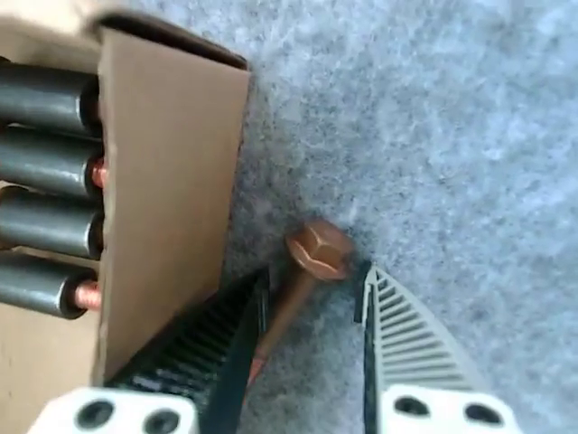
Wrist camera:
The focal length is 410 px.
Query: Find the depth of the copper bolt @ (317, 250). Use a full sentence.
Result: Judging by eye, the copper bolt @ (317, 250) is 4.1 inches from the camera.
Query: Find the depth of the point at (202, 235). Use a full sentence.
Result: Judging by eye, the point at (202, 235) is 4.2 inches from the camera.
Query: Find the depth of the point at (187, 340). Use a full sentence.
Result: Judging by eye, the point at (187, 340) is 3.6 inches from the camera.
Query: Find the depth of the point at (528, 259). Use a full sentence.
Result: Judging by eye, the point at (528, 259) is 4.1 inches from the camera.
Query: Find the depth of the point at (541, 368). Use a full sentence.
Result: Judging by eye, the point at (541, 368) is 4.4 inches from the camera.
Query: Find the depth of the point at (508, 276). Use a full sentence.
Result: Judging by eye, the point at (508, 276) is 4.2 inches from the camera.
Query: Depth reading at the point at (328, 419)? Use a full sentence.
Result: From where the picture was taken, the point at (328, 419) is about 5.1 inches away.
